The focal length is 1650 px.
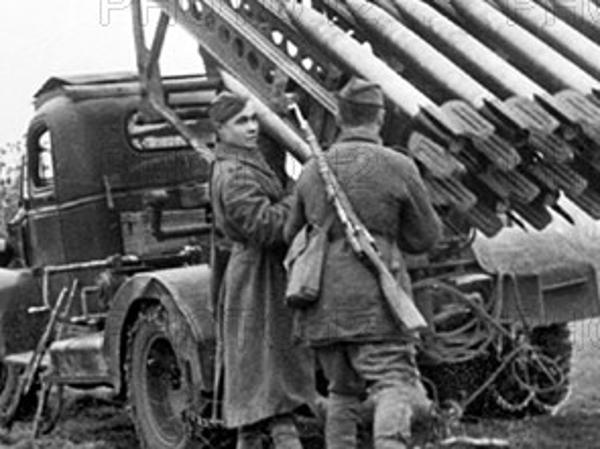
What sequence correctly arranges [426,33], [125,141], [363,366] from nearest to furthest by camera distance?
[363,366] < [426,33] < [125,141]

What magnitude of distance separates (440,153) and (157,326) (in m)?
2.24

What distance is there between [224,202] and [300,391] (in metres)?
1.03

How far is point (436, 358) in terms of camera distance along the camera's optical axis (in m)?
9.22

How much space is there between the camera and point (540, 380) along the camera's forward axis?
10.6 m

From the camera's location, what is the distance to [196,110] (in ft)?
35.8

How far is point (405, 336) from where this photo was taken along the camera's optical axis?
299 inches

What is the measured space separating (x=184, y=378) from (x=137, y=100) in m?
3.27

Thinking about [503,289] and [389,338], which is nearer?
[389,338]

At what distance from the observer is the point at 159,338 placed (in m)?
9.35

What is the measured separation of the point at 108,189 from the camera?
1146 centimetres

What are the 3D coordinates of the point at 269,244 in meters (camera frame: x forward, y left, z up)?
(8.26, 0.15, -0.10)

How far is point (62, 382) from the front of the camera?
10.6 m

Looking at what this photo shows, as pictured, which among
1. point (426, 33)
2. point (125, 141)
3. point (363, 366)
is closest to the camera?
point (363, 366)

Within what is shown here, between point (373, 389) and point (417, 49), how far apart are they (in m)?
2.02

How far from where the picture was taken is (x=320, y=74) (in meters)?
8.89

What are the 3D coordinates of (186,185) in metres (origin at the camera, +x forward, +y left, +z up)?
(11.40, 0.79, 0.27)

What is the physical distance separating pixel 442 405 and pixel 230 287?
189cm

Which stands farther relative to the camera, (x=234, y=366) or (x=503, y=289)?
(x=503, y=289)

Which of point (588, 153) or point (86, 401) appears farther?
point (86, 401)

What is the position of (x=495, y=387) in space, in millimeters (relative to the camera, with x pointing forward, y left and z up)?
(10266, -1216, -1013)

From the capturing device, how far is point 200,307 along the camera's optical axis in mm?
8948

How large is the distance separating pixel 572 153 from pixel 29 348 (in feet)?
17.6
